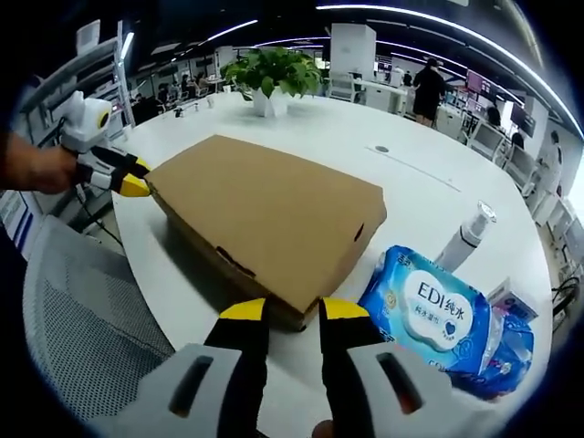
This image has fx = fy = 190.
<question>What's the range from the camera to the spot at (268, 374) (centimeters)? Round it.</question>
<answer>14cm</answer>
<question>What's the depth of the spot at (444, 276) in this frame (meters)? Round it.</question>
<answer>0.16m</answer>
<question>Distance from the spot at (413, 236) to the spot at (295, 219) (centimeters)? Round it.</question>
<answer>22cm</answer>
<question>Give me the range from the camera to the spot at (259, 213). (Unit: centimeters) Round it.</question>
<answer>16cm</answer>
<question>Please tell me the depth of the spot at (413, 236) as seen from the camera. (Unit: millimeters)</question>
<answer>256mm</answer>
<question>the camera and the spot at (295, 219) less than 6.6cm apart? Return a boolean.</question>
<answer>False</answer>
